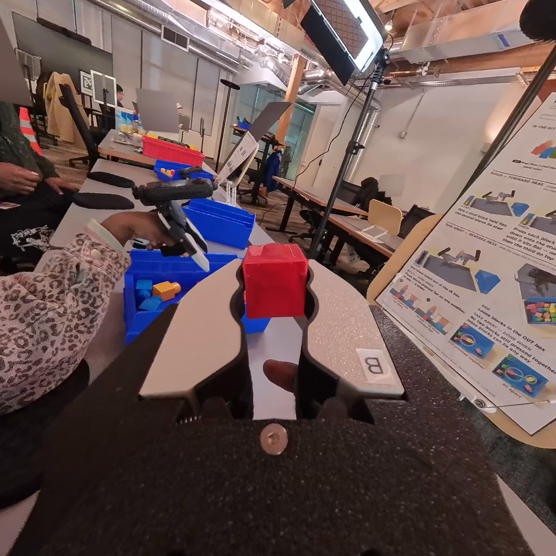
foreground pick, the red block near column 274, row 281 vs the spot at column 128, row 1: The red block near column 274, row 281.
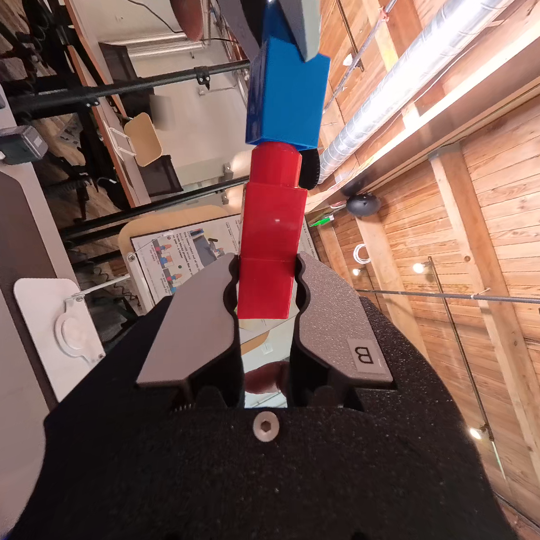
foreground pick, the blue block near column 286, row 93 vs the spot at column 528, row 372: The blue block near column 286, row 93.
